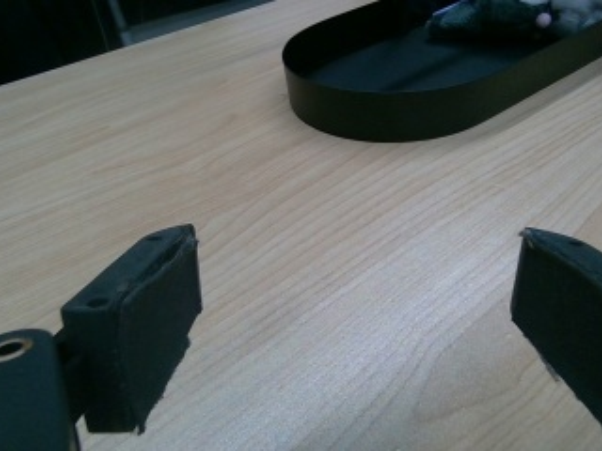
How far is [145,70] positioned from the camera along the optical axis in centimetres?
36.4

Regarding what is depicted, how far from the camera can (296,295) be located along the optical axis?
16.3 cm

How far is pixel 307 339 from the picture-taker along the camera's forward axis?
14.7cm

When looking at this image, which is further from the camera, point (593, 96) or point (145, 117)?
point (145, 117)

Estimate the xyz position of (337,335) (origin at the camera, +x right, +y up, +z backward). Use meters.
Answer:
(0.013, -0.040, -0.147)

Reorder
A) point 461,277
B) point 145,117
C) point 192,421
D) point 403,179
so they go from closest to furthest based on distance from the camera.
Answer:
1. point 192,421
2. point 461,277
3. point 403,179
4. point 145,117

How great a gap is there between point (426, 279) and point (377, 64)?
20.4 centimetres

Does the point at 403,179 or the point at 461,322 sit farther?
the point at 403,179

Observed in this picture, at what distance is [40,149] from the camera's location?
276 millimetres

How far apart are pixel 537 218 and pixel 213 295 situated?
0.14m

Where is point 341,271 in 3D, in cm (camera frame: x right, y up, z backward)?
(1.7, -1.9, -16.9)

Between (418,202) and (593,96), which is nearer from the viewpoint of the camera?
(418,202)

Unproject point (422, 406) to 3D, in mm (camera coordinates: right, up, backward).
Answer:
(38, -56, -124)

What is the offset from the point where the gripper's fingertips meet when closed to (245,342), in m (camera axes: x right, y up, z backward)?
(-0.034, -0.035, -0.037)

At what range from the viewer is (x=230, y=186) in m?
0.22

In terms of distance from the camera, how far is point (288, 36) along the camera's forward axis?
15.24 inches

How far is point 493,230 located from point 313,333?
91 millimetres

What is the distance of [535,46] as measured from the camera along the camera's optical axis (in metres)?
0.30

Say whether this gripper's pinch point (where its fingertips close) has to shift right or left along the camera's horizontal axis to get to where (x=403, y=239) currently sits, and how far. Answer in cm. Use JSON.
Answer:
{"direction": "right", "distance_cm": 3.1}

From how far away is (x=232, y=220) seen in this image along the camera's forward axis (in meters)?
0.20

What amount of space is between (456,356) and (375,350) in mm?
27

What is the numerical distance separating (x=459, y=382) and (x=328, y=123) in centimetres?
16.4

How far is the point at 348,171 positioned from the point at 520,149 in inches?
3.65

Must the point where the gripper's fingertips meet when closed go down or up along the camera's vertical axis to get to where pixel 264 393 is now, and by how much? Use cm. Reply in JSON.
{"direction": "down", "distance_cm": 4.8}

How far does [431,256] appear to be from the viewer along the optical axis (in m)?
0.17

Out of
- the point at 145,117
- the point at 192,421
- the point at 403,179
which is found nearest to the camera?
the point at 192,421

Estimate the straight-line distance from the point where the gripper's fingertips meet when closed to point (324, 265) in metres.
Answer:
0.06
